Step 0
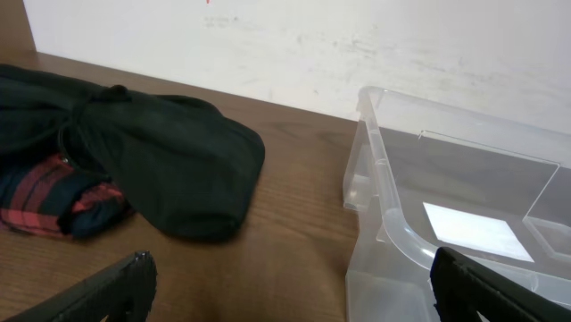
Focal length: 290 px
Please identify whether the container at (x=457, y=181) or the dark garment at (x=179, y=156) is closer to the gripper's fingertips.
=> dark garment
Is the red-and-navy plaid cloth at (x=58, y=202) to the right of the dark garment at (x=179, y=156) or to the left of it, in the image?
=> left
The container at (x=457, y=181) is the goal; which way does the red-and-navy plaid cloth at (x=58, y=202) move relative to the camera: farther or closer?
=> farther
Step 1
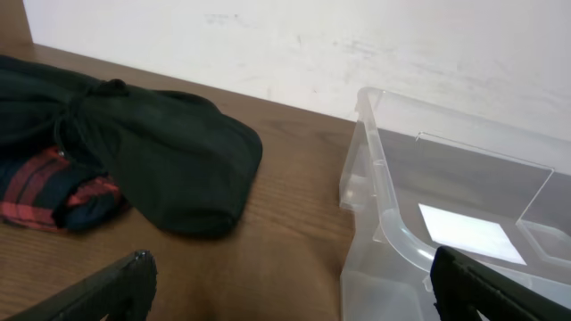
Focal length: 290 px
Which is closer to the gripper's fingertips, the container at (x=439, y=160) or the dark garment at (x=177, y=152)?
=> dark garment
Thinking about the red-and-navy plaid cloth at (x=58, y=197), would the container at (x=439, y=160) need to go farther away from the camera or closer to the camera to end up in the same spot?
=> closer
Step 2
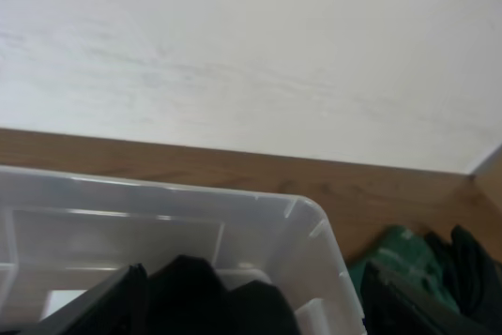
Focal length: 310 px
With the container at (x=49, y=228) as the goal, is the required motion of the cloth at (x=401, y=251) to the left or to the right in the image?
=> left
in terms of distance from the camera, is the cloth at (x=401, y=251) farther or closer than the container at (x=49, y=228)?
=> farther
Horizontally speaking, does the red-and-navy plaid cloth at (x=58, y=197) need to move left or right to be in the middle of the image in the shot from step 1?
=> right
